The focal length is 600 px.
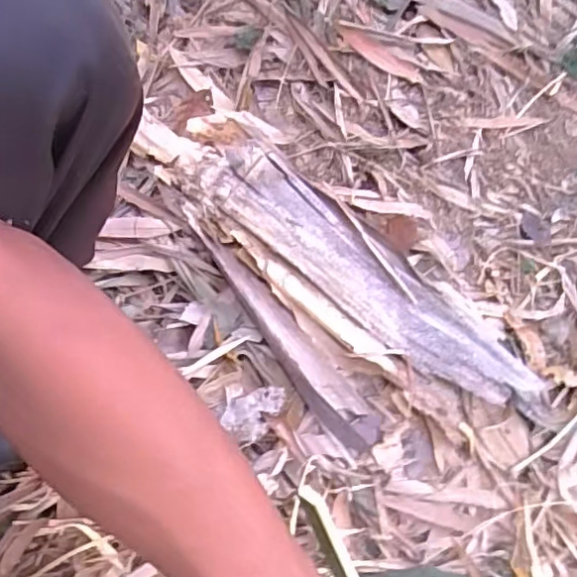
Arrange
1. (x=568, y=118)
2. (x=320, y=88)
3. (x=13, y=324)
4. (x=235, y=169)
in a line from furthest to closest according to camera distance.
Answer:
1. (x=568, y=118)
2. (x=320, y=88)
3. (x=235, y=169)
4. (x=13, y=324)

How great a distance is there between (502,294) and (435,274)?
98 millimetres

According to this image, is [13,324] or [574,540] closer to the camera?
[13,324]

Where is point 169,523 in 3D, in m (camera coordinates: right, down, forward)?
(-0.052, 0.103, 0.261)

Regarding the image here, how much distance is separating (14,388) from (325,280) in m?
0.474

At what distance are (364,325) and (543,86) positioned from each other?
1.755 ft

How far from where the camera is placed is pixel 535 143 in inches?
35.38

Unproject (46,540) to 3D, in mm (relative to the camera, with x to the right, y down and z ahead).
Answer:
(-192, 200, 475)

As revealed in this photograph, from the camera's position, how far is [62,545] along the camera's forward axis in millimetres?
482

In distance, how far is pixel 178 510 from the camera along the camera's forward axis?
262mm

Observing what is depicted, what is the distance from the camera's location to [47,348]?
0.240m

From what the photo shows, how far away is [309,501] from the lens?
370 mm

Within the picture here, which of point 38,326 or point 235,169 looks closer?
point 38,326

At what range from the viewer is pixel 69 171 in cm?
28.6

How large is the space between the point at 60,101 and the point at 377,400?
52.3cm

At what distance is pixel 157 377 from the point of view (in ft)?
0.884

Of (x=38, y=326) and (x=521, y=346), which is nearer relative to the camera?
(x=38, y=326)

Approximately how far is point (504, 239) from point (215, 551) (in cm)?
66.5

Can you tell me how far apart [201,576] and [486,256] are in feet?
2.106

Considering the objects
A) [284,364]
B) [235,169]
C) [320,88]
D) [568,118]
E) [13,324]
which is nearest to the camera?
[13,324]

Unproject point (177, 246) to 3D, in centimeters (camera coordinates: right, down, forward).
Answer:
(-12.8, -4.9, 69.1)

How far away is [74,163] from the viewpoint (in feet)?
0.930

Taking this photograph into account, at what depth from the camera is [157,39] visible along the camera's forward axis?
0.810m
